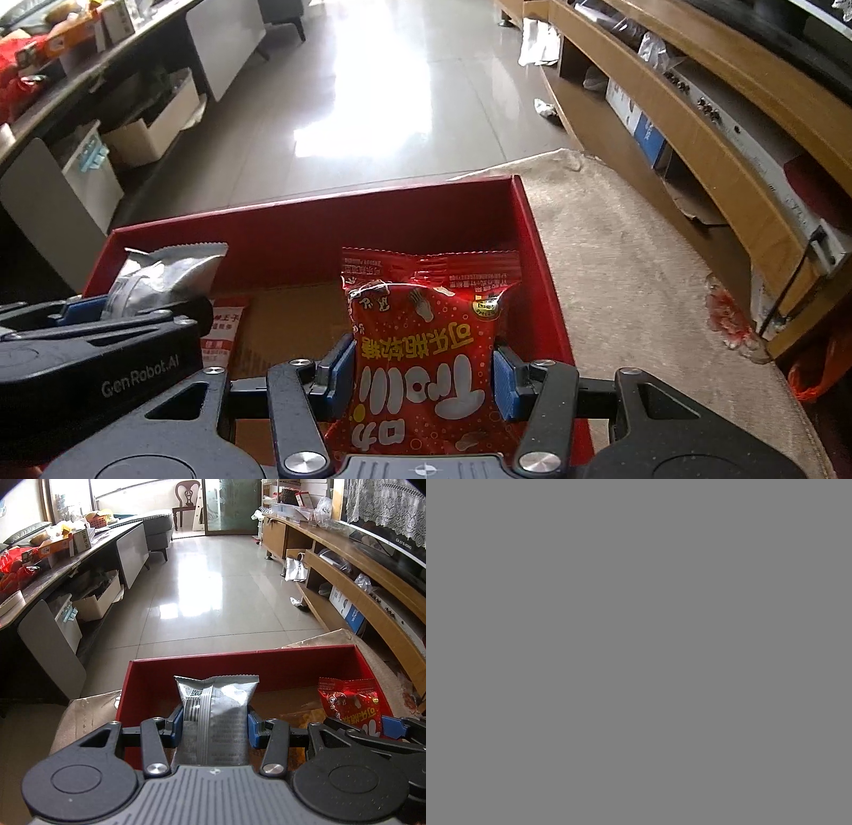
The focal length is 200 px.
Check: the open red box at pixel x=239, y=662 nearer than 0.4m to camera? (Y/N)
Y
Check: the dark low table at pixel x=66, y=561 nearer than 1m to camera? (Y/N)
Y
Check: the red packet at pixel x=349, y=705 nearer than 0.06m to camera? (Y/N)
N
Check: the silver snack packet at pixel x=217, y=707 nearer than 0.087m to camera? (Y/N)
N
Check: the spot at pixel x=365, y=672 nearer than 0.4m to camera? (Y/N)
Y
